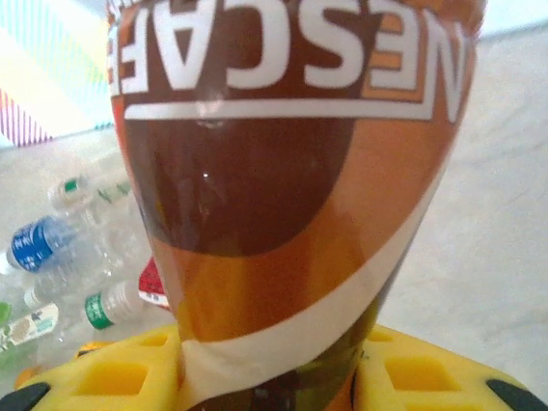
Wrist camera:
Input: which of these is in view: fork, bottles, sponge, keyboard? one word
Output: Bottles
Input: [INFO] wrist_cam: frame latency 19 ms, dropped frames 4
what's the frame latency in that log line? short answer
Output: 19 ms
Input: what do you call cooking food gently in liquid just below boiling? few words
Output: Simmering
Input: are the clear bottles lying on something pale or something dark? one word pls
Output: Pale
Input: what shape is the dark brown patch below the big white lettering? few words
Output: Rounded, curved at the bottom
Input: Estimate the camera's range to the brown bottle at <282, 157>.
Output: 4.7cm
